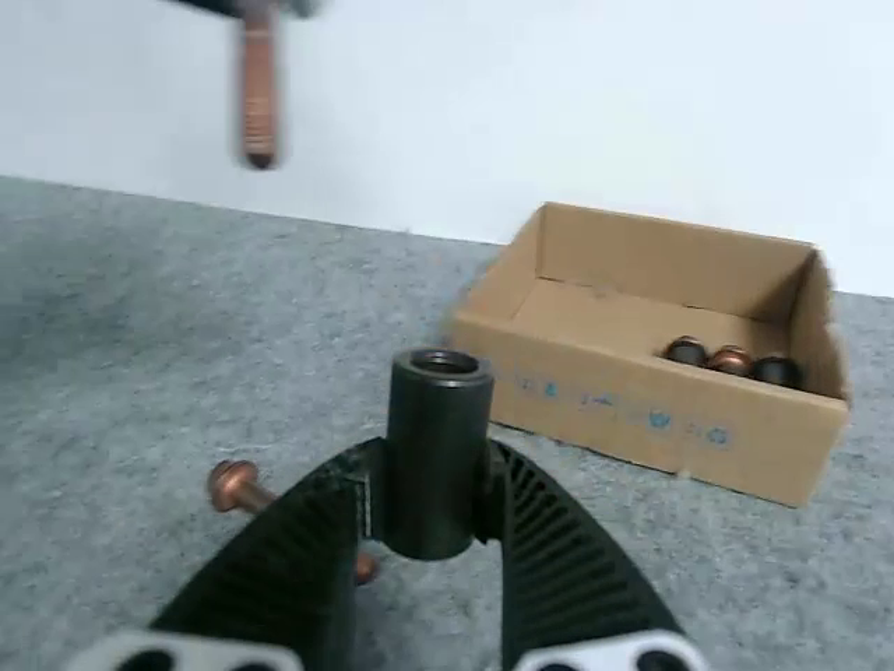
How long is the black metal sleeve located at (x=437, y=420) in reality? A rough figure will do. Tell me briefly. Around 0.04 m long.
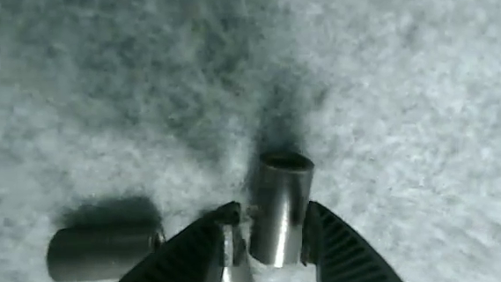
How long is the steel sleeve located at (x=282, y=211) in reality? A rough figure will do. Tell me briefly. Around 0.04 m long.
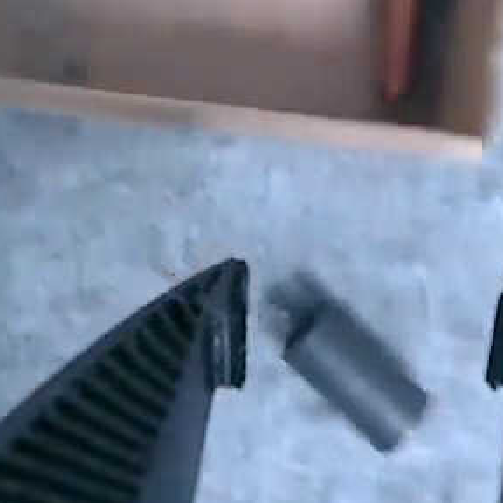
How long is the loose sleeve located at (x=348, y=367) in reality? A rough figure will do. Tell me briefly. Around 0.05 m long.
